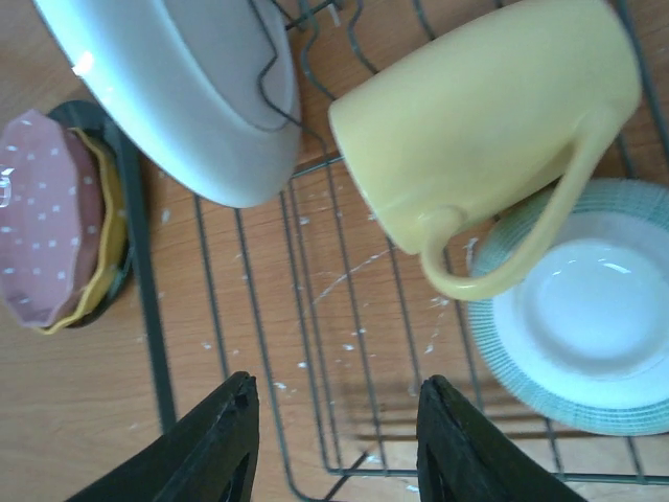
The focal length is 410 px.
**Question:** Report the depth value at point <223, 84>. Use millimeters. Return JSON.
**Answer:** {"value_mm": 167}

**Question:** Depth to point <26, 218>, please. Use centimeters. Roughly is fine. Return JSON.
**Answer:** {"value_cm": 40}

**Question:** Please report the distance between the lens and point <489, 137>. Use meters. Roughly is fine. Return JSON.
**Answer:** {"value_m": 0.15}

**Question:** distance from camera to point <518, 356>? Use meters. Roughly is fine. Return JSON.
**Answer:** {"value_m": 0.16}

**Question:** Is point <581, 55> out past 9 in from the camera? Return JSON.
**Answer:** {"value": false}

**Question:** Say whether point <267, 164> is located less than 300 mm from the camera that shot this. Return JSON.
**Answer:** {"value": true}

